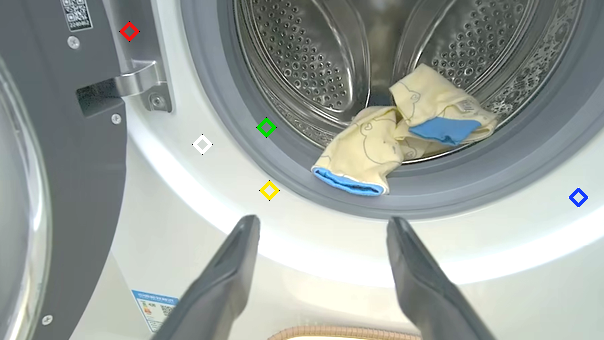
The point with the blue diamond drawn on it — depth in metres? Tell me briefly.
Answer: Looks like 0.267 m.
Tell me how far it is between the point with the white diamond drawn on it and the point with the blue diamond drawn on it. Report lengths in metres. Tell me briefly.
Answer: Around 0.329 m.
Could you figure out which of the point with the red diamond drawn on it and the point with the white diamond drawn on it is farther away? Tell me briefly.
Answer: I think the point with the white diamond drawn on it.
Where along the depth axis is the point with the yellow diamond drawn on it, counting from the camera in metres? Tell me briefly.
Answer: 0.316 m from the camera.
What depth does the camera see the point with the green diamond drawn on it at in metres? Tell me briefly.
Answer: Approximately 0.293 m.
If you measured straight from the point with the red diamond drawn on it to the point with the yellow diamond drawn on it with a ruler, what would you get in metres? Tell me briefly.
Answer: Straight line: 0.167 m.
